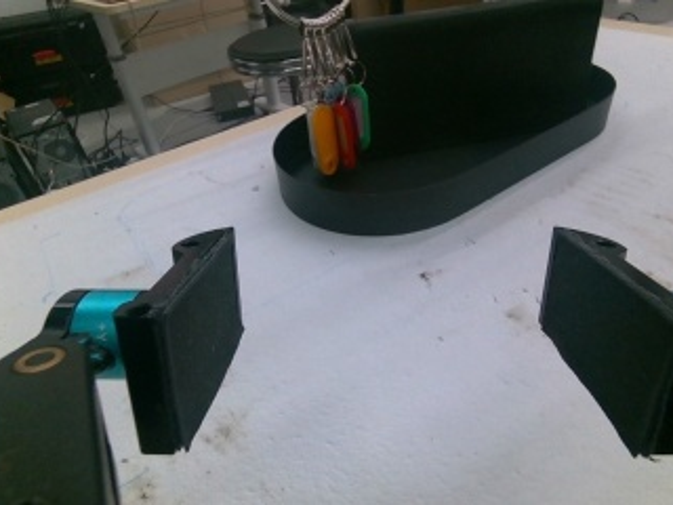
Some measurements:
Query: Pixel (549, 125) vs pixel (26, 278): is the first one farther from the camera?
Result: Yes.
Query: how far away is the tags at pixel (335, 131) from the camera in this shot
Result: 31.3cm.
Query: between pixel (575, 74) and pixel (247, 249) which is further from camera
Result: Pixel (575, 74).
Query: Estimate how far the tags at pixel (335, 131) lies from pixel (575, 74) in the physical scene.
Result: 19.2cm.
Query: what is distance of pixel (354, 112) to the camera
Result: 31.7cm.
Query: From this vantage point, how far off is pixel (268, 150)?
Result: 39.3cm.
